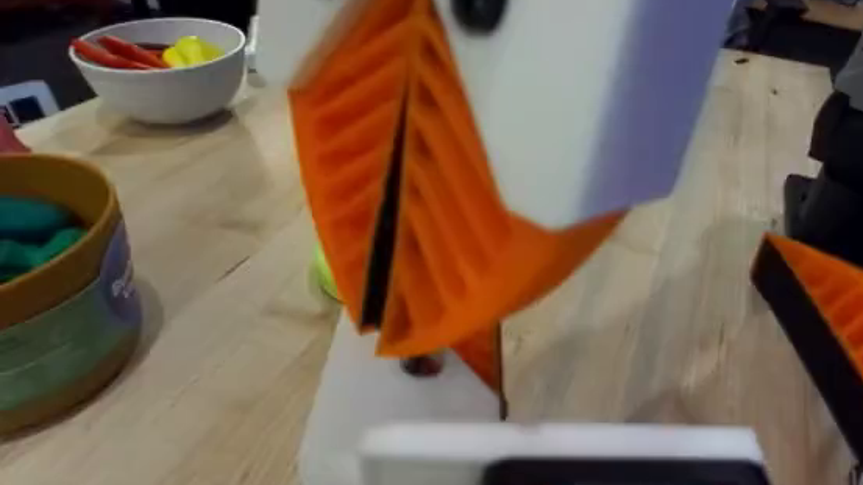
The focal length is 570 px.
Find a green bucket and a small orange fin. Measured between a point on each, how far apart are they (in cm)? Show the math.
Green bucket: pixel (56, 311), depth ≈ 27.0 cm
Small orange fin: pixel (537, 254), depth ≈ 10.1 cm
Gap across the image ≈ 21.9 cm
Depth gap = 27.0 - 10.1 = 16.9 cm
Total distance = √(gap across the image² + depth gap²) = √(21.9² + 16.9²) = 27.7 cm
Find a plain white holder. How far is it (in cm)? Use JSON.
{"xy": [367, 389], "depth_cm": 12.2}
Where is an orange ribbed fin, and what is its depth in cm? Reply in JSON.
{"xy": [845, 343], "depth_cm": 16.1}
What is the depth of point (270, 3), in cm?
13.4
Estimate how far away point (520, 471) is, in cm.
9.5
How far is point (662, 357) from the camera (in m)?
0.372
